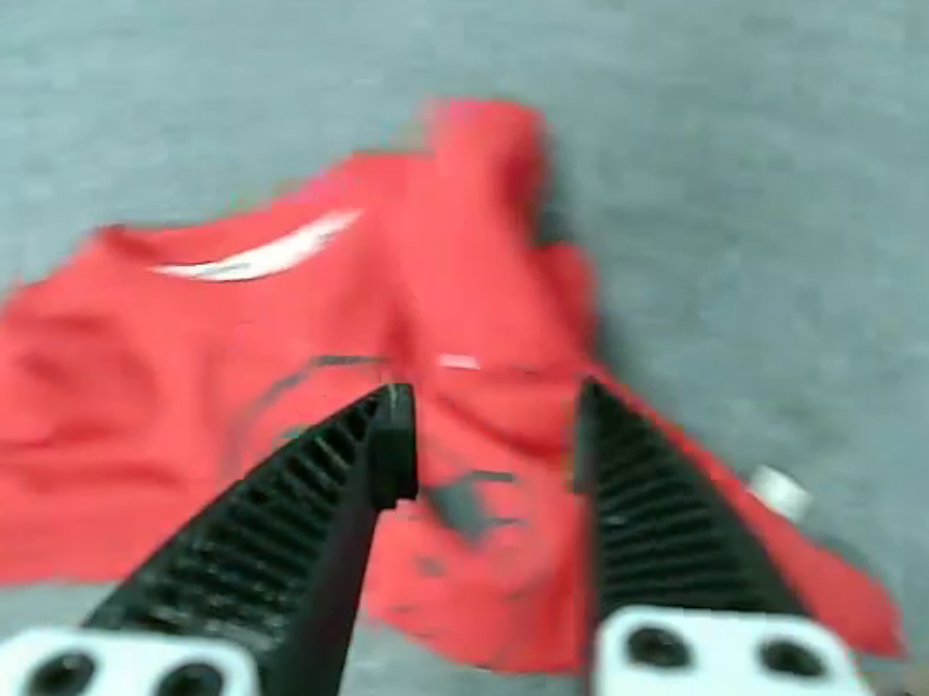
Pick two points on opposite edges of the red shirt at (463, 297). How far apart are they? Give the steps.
True size ≈ 21.1 cm
Edge pixels: (409, 633), (495, 104)
Size in the image = √((495 - 409)² + (633 - 104)²) = 536 px
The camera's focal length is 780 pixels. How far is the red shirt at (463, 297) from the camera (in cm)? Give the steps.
Depth = focal length × true size / size in the image = 780 × 21.1 / 536 = 30.7 cm
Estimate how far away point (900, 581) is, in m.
0.304
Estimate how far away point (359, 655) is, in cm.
31.3
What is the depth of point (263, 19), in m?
0.372
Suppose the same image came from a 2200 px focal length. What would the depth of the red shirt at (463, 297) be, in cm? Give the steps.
Depth = focal length × true size / size in the image = 2200 × 21.1 / 536 = 86.6 cm
